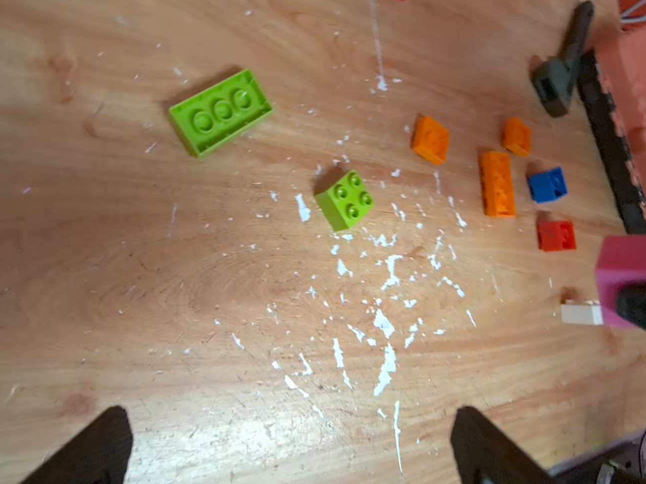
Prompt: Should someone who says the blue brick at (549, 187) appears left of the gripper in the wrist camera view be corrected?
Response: yes

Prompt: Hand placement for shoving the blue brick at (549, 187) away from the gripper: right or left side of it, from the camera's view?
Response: left

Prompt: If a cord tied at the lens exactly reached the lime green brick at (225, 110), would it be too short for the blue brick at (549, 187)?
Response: yes

